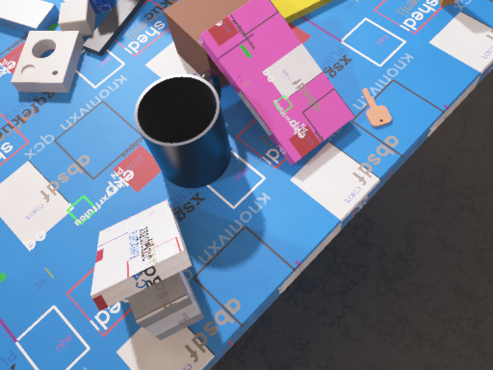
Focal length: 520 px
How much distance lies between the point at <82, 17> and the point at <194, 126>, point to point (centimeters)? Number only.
23.0
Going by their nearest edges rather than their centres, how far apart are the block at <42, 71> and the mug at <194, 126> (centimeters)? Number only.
16.0
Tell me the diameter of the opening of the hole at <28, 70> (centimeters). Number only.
1.9
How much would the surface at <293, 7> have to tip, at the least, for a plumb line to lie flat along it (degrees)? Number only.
89
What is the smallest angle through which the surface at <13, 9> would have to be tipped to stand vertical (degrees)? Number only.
90
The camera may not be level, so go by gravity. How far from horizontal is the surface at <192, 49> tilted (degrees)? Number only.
90
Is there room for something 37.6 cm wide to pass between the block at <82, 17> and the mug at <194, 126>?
No
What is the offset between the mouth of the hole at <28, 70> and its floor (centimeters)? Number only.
0.3
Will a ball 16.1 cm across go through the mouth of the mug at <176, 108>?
No
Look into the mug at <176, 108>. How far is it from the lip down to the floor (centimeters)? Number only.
9.4
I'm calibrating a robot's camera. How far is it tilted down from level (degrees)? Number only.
63
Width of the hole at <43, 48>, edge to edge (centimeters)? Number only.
3.4
